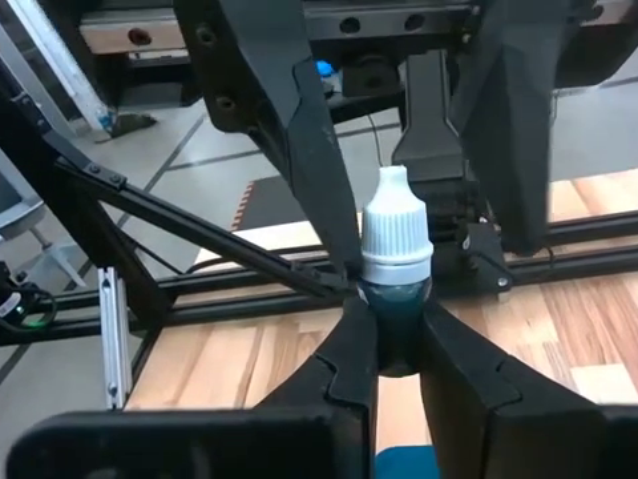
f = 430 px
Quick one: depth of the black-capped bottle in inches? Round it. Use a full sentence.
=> There isn't a black-capped bottle in this view.
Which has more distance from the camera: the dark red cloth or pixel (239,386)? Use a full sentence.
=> No dark red cloth in view, so I can't say.
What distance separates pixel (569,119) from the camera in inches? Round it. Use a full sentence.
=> From the lens, pixel (569,119) is about 93 inches away.
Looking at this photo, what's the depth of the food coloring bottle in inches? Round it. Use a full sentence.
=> From where the picture was taken, the food coloring bottle is about 4 inches away.
